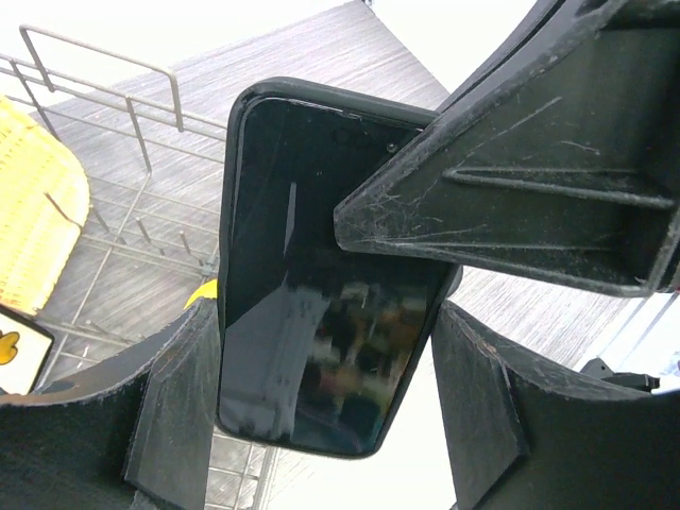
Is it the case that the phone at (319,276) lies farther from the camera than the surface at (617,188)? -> yes
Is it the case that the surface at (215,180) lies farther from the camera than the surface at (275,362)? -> yes
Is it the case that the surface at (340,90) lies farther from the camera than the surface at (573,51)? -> yes
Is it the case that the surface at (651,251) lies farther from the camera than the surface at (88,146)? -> no
